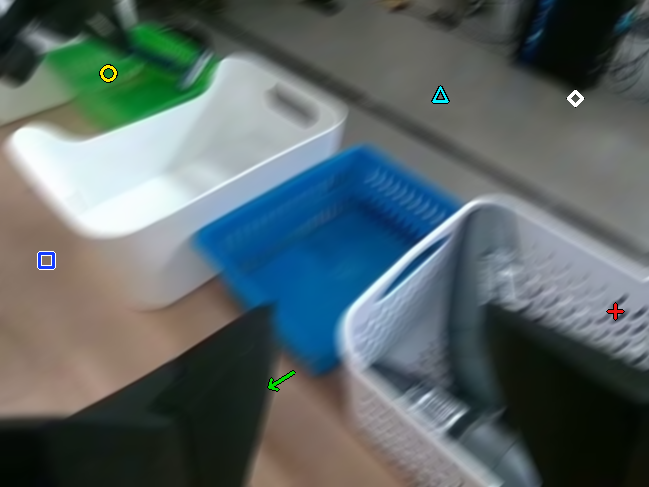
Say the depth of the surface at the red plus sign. 23.7 cm
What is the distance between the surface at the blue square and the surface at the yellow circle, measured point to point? 23.7 cm
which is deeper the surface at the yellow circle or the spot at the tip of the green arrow the surface at the yellow circle
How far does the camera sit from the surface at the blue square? 32.3 cm
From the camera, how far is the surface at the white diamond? 231.3 cm
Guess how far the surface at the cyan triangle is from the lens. 226.5 cm
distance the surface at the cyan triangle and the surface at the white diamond 76.6 cm
